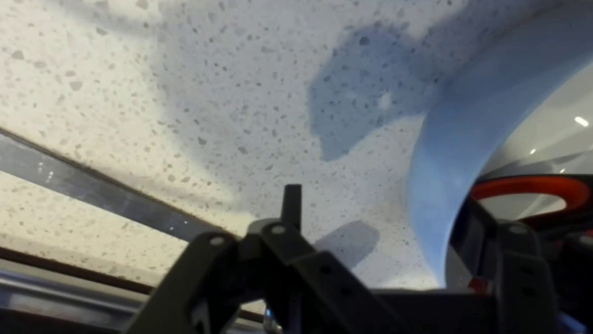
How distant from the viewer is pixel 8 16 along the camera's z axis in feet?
0.451

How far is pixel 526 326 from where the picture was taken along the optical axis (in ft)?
0.241

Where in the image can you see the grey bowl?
(457, 119)

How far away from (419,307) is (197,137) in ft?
0.406

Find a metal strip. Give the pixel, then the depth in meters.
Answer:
(85, 184), 0.174 meters

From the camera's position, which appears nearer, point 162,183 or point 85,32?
point 85,32

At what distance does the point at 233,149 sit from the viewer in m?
0.183

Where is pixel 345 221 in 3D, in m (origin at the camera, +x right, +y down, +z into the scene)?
(0.029, 0.032, 0.223)

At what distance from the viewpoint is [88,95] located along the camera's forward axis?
15.6 cm

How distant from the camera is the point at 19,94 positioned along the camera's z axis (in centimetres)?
15.1

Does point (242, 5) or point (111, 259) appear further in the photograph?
point (111, 259)

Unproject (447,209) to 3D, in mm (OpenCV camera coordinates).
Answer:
(63, 18, 156)

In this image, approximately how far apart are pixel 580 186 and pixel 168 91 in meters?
0.204

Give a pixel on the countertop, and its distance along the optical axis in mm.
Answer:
(218, 108), 171 mm

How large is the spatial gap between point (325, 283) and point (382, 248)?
0.163 meters

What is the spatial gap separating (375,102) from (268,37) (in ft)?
0.204

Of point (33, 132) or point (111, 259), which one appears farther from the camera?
point (111, 259)

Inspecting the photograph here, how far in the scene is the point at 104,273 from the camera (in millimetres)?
204

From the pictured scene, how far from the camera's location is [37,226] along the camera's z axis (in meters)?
0.181

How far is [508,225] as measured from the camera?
0.129 meters
